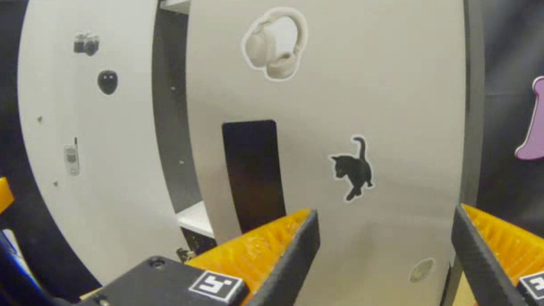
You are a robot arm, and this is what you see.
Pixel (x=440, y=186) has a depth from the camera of 26.6 cm.
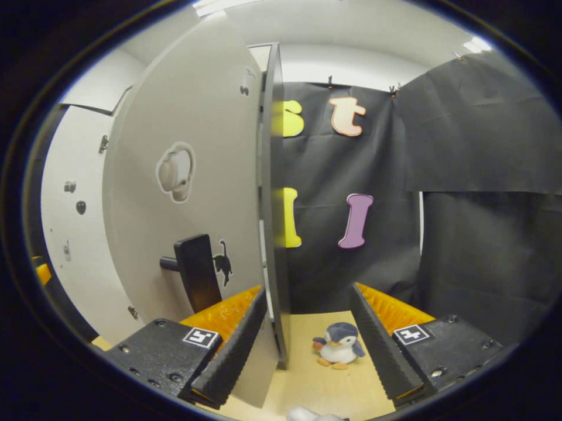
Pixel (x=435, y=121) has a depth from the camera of 51.0 cm.
